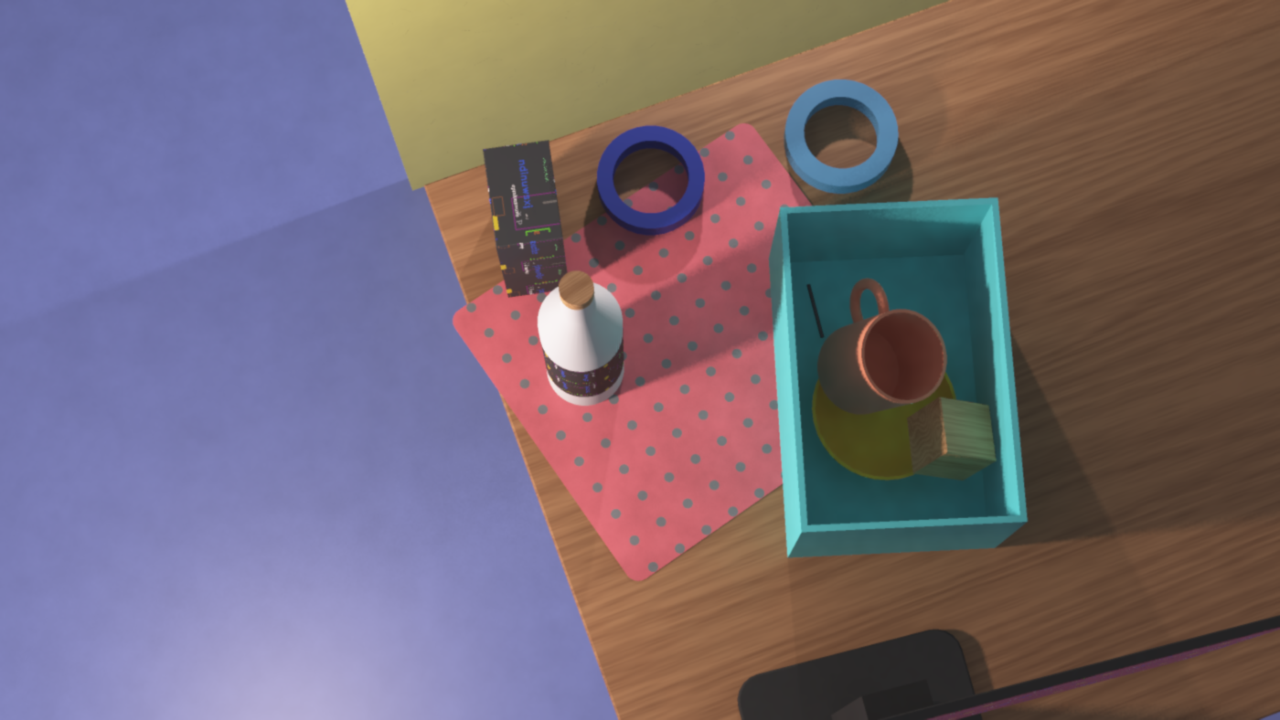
how wide would u say the roll of tape at pixel (857, 100) is 0.4 feet
Check whether the cube at pixel (951, 439) measures more than 0.4 feet from side to side. (Y/N) N
How broad is the box at pixel (526, 217)? 0.2 feet
Quick check: how far is the box at pixel (526, 217) from the bottle at pixel (581, 340)? 0.5 feet
